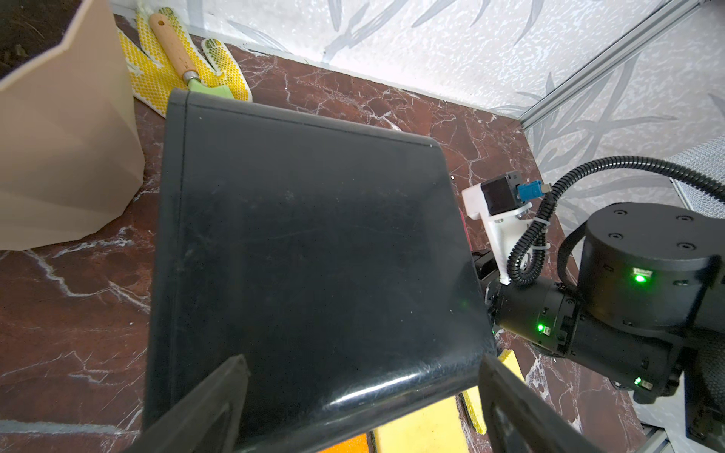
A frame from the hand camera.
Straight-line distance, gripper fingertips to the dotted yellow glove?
15.3in

